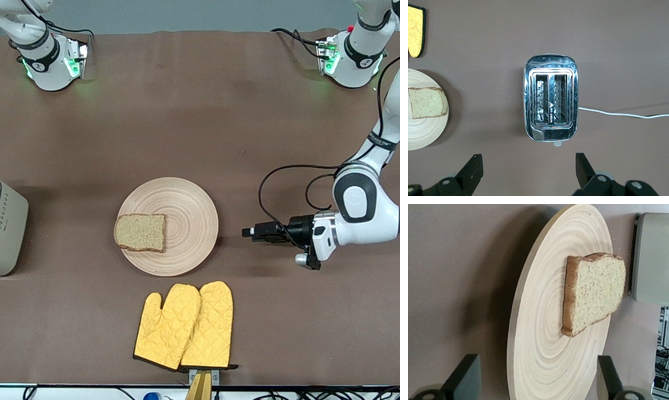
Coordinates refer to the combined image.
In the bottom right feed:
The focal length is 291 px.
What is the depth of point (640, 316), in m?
1.005
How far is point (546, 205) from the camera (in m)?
0.370
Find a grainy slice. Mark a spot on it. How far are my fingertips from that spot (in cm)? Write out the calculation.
Where the fingertips would meet: at (537, 378), depth ≈ 16.4 cm
Grainy slice: at (593, 292), depth ≈ 43.3 cm
Ahead = object depth - fingertip depth = 43.3 - 16.4 = 26.9 cm
Right of the fingertips ≈ 6.5 cm
Down from the fingertips ≈ -2.7 cm
Distance = √(ahead² + right² + down²) = √(26.9² + 6.5² + (-2.7)²) = 27.8 cm
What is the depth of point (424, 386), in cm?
23.6
